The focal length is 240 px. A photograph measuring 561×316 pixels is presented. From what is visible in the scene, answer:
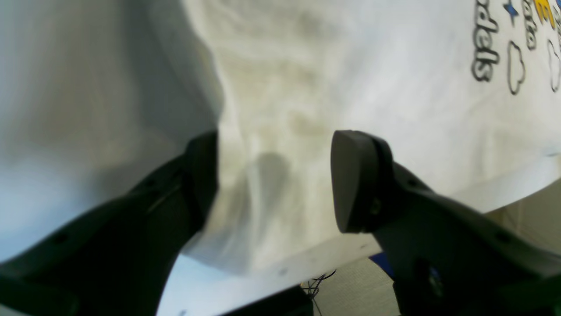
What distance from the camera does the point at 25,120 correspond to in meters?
0.083

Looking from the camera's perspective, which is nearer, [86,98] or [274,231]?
[86,98]

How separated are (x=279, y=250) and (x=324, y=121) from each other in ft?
0.239

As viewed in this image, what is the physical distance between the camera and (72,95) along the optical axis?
88 millimetres

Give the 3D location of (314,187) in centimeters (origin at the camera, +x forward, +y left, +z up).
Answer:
(13.1, -1.6, -1.5)

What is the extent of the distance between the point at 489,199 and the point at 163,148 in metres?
0.245

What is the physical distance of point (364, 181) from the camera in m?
0.081

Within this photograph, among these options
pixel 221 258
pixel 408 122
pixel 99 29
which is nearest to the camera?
pixel 99 29

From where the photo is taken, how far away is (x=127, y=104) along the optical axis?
95 millimetres

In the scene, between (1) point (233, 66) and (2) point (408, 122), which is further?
(2) point (408, 122)

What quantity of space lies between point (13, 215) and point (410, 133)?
19.6cm

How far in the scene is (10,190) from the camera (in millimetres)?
84

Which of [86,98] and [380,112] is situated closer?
[86,98]

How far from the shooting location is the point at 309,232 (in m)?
0.133

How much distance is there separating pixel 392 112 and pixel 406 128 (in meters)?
0.016

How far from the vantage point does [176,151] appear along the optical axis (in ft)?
0.341

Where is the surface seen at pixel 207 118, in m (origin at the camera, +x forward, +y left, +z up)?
(0.106, 0.035, 0.019)

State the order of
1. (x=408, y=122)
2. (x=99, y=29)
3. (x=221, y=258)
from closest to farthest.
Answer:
(x=99, y=29)
(x=221, y=258)
(x=408, y=122)

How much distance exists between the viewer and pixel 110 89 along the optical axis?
0.303 ft

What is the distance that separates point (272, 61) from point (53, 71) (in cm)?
8.5

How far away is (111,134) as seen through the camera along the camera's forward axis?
9.5cm

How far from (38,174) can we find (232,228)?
77 mm

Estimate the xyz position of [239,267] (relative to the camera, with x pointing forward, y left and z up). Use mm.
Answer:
(120, 23, -54)
